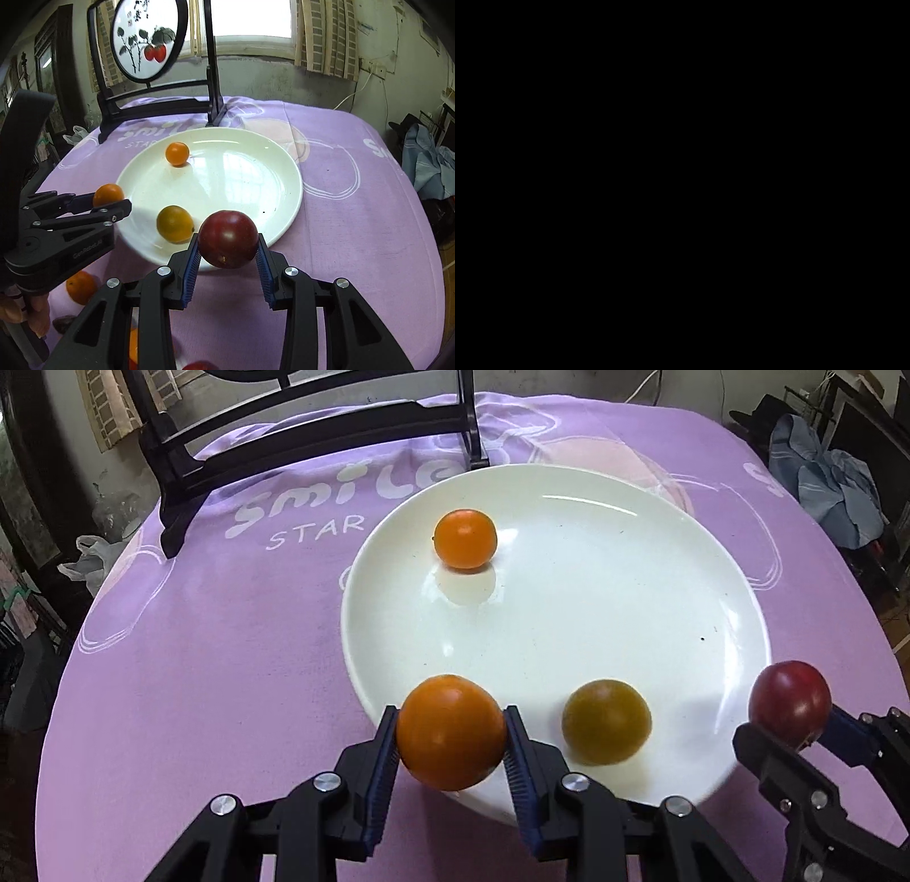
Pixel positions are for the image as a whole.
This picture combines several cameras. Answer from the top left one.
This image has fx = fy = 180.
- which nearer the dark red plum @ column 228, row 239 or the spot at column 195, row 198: The dark red plum @ column 228, row 239.
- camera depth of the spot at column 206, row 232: 104 millimeters.
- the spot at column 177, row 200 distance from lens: 228 millimeters.
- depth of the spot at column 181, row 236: 168 millimeters.
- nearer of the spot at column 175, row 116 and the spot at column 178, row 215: The spot at column 178, row 215.
